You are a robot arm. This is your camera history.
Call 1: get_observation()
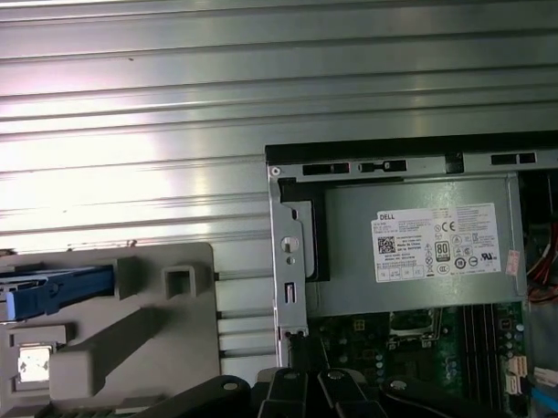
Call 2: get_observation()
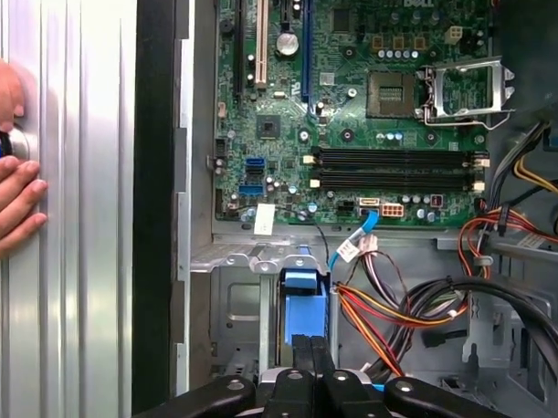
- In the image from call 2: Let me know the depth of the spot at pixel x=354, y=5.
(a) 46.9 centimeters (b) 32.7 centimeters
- b
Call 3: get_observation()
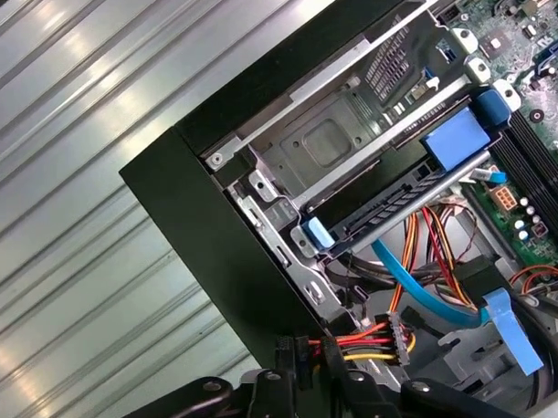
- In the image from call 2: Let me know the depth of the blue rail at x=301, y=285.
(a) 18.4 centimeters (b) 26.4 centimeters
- a
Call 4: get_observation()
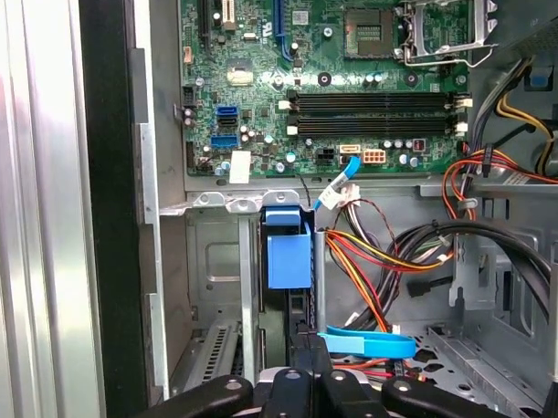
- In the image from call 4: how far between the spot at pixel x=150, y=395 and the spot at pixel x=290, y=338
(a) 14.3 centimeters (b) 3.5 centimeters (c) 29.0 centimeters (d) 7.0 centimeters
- d
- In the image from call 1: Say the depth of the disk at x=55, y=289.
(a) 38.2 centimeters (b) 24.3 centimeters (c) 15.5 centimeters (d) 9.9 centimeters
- b
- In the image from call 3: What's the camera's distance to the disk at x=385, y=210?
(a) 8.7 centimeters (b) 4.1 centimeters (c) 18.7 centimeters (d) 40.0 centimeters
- c
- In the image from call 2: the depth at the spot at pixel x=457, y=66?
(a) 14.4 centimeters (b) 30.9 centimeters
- b
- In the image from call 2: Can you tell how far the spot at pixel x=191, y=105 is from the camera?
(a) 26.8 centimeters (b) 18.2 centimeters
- b
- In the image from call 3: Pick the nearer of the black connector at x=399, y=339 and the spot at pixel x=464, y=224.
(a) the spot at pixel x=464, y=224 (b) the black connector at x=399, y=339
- b
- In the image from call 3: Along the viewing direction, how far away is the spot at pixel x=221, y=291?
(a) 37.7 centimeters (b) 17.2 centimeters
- b
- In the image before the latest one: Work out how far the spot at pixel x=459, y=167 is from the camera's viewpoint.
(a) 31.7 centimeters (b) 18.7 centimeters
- b
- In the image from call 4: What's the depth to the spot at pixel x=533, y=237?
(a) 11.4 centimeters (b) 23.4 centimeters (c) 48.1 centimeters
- b
